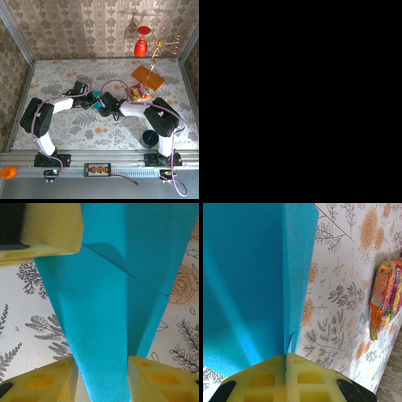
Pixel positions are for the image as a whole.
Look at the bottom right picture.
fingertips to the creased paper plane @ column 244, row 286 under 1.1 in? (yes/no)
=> no
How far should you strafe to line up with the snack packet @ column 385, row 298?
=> 157 mm right or so.
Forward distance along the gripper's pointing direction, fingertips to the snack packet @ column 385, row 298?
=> Around 158 mm to go.
